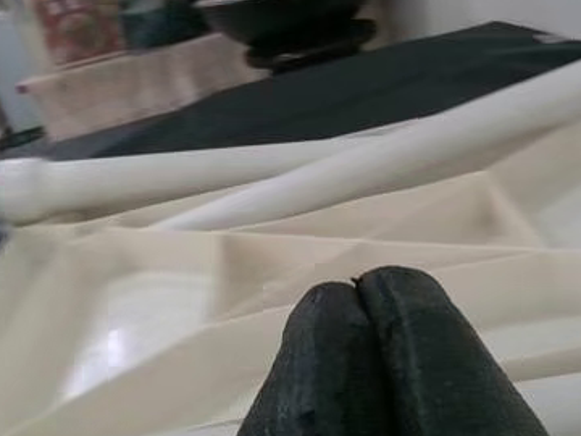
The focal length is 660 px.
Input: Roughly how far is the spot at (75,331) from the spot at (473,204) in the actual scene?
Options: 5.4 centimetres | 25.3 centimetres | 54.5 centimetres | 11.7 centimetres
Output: 25.3 centimetres
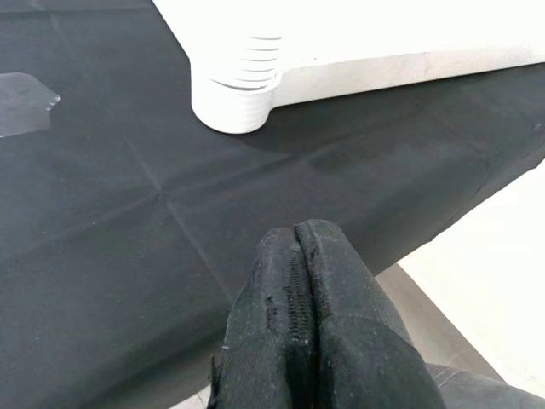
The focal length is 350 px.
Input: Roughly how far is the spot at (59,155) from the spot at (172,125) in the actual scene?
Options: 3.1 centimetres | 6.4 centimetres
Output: 6.4 centimetres
